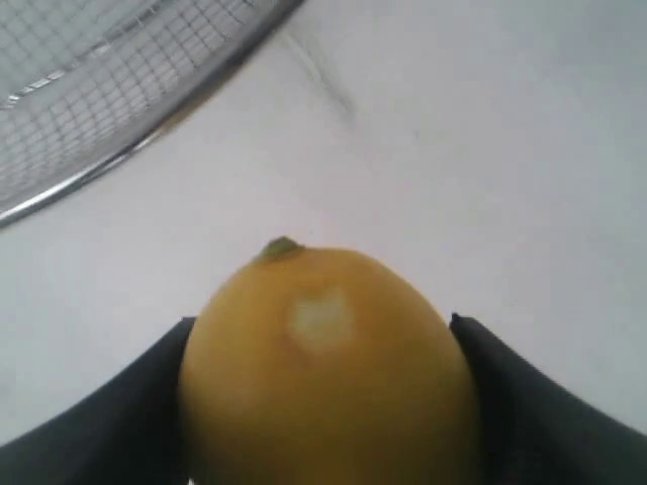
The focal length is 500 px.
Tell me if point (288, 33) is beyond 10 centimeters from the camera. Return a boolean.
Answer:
true
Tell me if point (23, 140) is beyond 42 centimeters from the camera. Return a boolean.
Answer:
false
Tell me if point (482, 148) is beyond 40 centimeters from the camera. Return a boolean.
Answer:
false
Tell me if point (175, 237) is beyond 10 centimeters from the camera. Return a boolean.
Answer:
true
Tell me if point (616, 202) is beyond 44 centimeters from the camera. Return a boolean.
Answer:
false
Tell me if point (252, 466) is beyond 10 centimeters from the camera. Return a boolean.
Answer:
false
